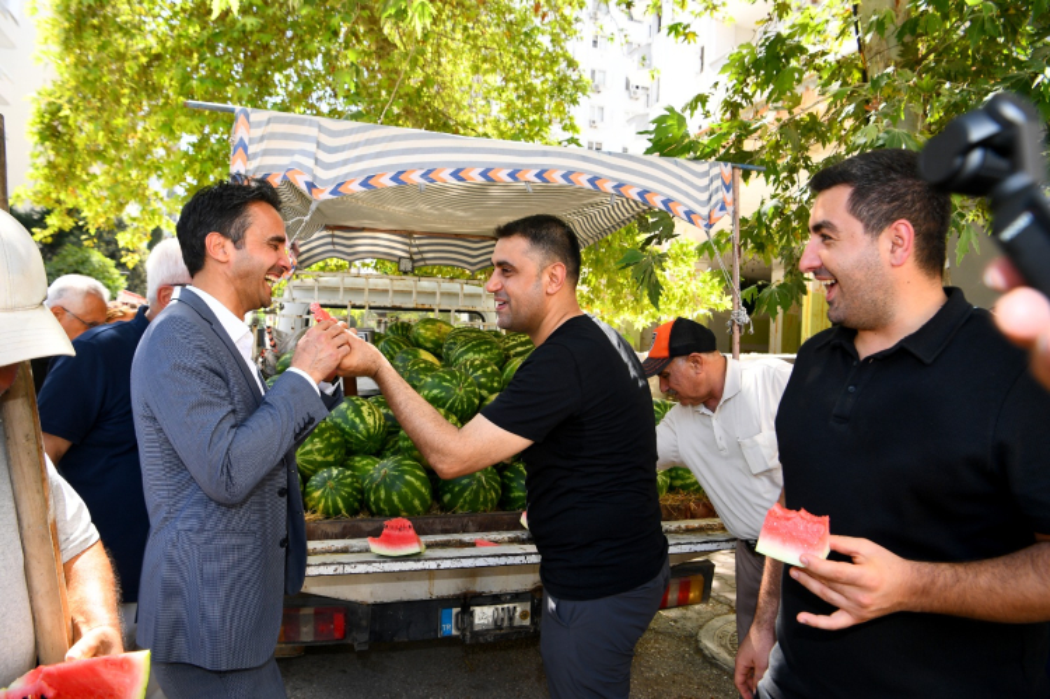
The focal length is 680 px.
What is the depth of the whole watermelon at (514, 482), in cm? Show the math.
Edges: (515, 461), (516, 510)
Actual size ~ 29.3 cm
Size in the image = sqrt((516 - 515)**2 + (510 - 461)**2) = 49 px
Distance = focal length * actual size / size in the image = 680 * 29.3 / 49 = 406.6 cm
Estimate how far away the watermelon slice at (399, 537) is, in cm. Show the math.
Edges: (367, 540), (422, 541)
Actual size ~ 26.5 cm
Size in the image = sqrt((422 - 367)**2 + (541 - 540)**2) = 55 px
Distance = focal length * actual size / size in the image = 680 * 26.5 / 55 = 327.6 cm
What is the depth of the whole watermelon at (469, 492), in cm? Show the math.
Edges: (438, 489), (501, 489)
Actual size ~ 35.5 cm
Size in the image = 501 - 438 = 63 px
Distance = focal length * actual size / size in the image = 680 * 35.5 / 63 = 383.2 cm
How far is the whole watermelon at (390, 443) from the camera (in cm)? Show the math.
Edges: (399, 428), (385, 458)
Actual size ~ 21.1 cm
Size in the image = sqrt((399 - 385)**2 + (458 - 428)**2) = 33 px
Distance = focal length * actual size / size in the image = 680 * 21.1 / 33 = 434.8 cm
